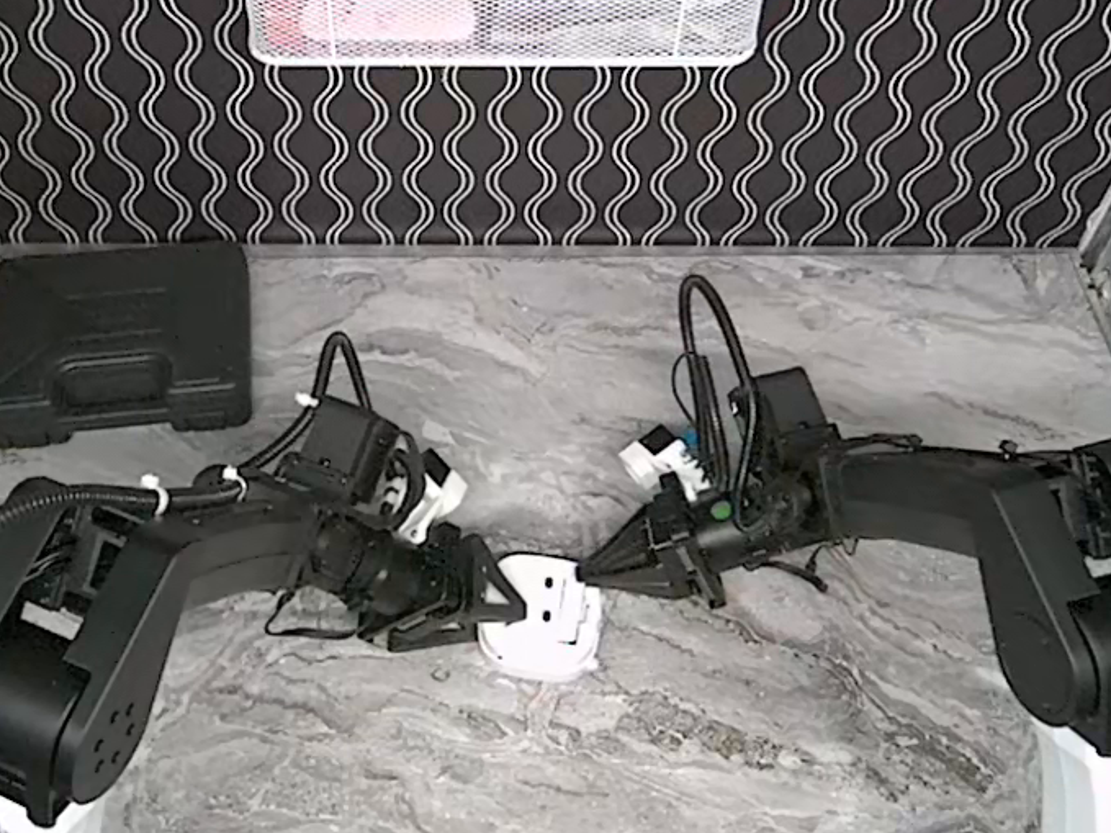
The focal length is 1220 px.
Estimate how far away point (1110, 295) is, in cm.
127.2
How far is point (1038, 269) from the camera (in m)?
1.228
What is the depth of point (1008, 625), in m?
0.597
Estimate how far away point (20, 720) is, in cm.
52.3
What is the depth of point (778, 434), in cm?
88.1
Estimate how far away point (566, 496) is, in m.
1.050
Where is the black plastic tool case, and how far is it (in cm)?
(71, 341), 109.2 cm
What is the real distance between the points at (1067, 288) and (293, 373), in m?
0.765
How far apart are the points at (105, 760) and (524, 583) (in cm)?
45.9
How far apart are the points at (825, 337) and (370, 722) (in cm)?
56.5
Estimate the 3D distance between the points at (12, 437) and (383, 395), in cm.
32.9
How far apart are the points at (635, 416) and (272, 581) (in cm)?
46.9
